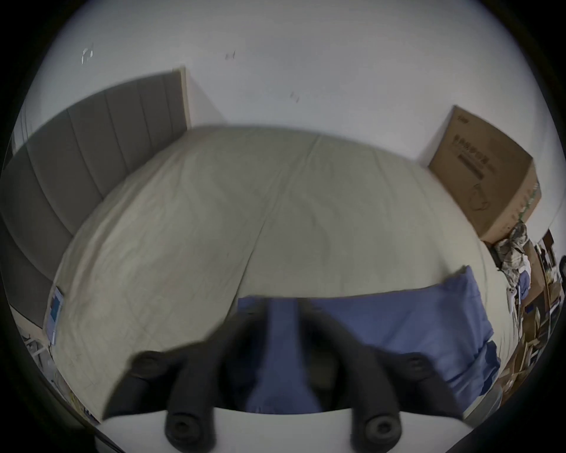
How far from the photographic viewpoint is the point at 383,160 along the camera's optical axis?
633 millimetres

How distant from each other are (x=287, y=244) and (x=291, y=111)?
749 mm

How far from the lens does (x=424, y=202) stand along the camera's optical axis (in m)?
0.456

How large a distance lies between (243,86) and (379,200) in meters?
0.807

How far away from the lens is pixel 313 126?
76.3 cm

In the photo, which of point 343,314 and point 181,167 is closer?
point 343,314

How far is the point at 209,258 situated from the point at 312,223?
0.205 m

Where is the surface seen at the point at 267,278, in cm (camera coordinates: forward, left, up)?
(24.8, 2.5, -7.9)

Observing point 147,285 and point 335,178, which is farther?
point 335,178

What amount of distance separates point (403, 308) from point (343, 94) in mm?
880

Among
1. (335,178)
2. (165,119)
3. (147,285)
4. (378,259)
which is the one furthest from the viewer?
(165,119)

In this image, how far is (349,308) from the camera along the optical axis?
0.714ft

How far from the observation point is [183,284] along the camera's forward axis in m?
0.224

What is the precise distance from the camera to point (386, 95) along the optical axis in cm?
55.5

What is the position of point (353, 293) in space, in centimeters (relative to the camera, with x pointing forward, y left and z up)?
(24.0, -11.2, -10.7)

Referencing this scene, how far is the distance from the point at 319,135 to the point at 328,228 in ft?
2.018

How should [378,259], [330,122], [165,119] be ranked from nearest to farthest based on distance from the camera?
[378,259]
[165,119]
[330,122]

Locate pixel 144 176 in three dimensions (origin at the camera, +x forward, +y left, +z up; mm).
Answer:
(412, 459, 167)

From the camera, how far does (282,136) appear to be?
2.173ft

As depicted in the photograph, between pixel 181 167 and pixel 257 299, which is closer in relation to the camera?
pixel 257 299

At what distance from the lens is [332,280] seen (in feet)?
0.834

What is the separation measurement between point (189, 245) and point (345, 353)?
291mm

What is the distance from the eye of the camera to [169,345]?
16.0cm
